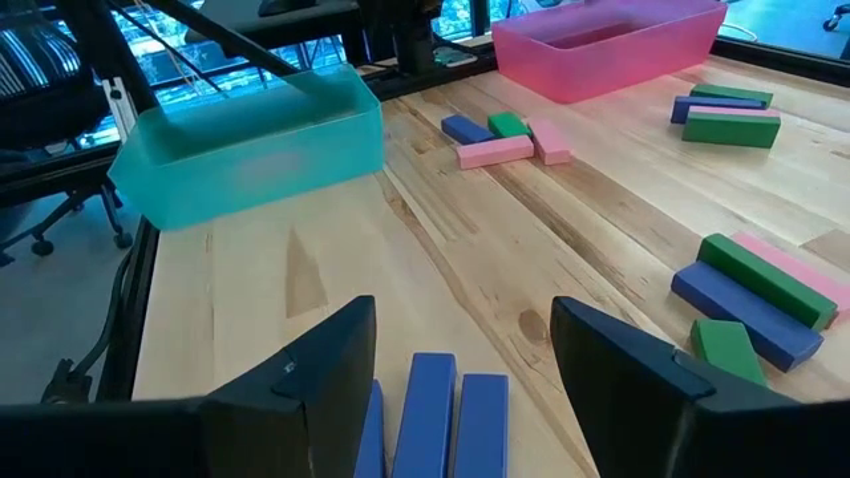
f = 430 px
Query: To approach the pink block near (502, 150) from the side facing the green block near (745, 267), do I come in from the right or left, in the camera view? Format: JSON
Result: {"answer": "right"}
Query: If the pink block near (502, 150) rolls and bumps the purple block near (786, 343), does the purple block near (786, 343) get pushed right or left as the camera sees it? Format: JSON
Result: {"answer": "right"}
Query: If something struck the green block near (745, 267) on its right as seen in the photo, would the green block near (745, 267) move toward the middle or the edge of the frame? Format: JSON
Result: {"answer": "the middle"}
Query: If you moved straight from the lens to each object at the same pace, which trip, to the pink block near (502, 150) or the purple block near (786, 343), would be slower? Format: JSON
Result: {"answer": "the pink block"}
